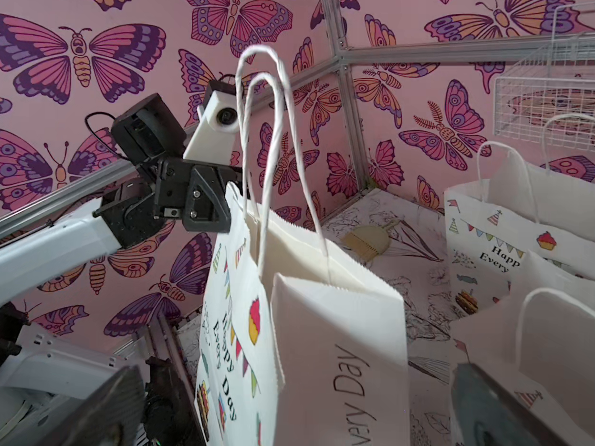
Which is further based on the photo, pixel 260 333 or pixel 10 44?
pixel 10 44

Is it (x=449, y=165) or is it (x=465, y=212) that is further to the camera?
(x=449, y=165)

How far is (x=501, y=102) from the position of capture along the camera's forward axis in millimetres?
621

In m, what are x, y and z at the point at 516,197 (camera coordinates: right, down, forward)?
(0.333, -0.038, 0.489)

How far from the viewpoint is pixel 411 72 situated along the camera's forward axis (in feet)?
2.46

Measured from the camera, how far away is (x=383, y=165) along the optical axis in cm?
100.4

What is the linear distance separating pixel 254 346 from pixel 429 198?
0.84 m

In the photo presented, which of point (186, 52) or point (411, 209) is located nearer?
point (186, 52)

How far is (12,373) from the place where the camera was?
1.320 ft

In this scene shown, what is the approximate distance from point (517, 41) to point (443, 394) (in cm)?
55.8

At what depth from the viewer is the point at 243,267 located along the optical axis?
23.1cm

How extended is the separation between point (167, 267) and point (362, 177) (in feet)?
2.17

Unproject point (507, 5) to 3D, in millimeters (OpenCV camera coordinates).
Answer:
(362, -351, 534)

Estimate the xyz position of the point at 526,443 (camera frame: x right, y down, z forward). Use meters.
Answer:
(0.048, 0.043, 0.070)

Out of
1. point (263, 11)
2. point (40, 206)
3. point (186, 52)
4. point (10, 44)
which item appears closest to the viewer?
point (10, 44)

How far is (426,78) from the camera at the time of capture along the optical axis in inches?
28.65

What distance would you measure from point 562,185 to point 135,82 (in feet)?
2.55

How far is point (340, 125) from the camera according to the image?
98.9cm

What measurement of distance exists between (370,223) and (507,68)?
0.46 m

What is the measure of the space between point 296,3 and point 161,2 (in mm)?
329

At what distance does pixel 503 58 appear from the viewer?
547mm

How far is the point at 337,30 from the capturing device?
843 mm

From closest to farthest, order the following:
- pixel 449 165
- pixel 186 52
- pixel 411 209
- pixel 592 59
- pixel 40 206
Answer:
pixel 592 59 → pixel 40 206 → pixel 186 52 → pixel 449 165 → pixel 411 209
